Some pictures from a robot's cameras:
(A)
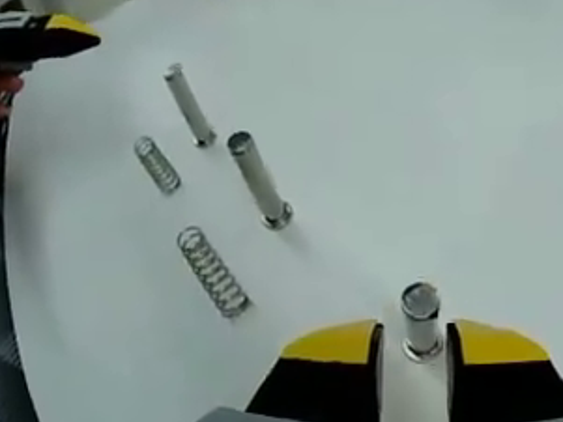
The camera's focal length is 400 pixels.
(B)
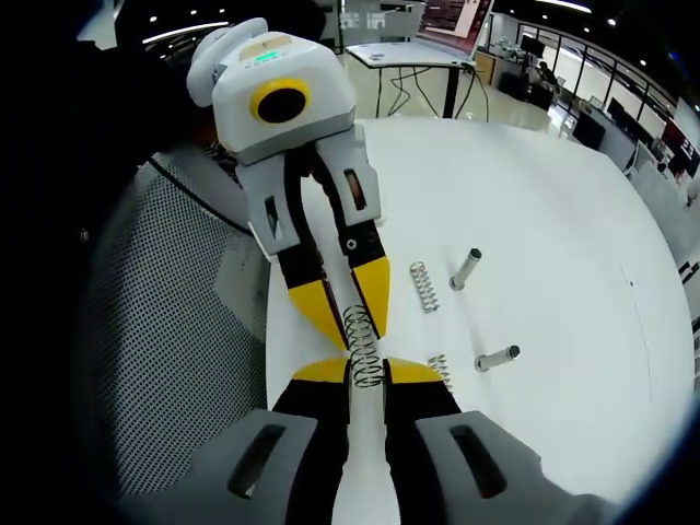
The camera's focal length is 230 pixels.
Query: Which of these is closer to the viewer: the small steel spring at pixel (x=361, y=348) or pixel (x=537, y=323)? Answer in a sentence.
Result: Depth-wise, of the small steel spring at pixel (x=361, y=348) and pixel (x=537, y=323), the nearer is the small steel spring at pixel (x=361, y=348).
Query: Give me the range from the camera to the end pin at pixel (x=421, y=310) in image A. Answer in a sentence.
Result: The camera sees the end pin at pixel (x=421, y=310) in image A at a depth of 117 mm.
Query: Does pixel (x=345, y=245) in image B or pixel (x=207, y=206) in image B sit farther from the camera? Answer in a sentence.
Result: Between pixel (x=345, y=245) in image B and pixel (x=207, y=206) in image B, the object deeper in the scene is pixel (x=207, y=206) in image B.
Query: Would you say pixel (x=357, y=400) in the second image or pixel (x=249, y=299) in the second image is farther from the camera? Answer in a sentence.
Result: In terms of distance to the camera, between pixel (x=357, y=400) in the second image and pixel (x=249, y=299) in the second image the larger belongs to pixel (x=249, y=299) in the second image.
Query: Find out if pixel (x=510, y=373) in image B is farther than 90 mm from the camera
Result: yep
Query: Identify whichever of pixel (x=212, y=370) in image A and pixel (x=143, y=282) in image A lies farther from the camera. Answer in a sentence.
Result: Depth comparison of pixel (x=212, y=370) in image A and pixel (x=143, y=282) in image A: the farther is pixel (x=143, y=282) in image A.
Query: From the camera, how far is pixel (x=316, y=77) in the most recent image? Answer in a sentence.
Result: Looking through the camera, pixel (x=316, y=77) in the most recent image is about 72 mm away.
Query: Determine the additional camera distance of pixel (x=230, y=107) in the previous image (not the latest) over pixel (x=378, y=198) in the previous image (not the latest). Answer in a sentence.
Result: From the viewpoint, pixel (x=230, y=107) in the previous image (not the latest) is farther than pixel (x=378, y=198) in the previous image (not the latest) by approximately 83 mm.
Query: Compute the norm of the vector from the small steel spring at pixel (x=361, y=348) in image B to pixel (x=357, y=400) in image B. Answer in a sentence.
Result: The 3D distance between the small steel spring at pixel (x=361, y=348) in image B and pixel (x=357, y=400) in image B comes to 82 mm.
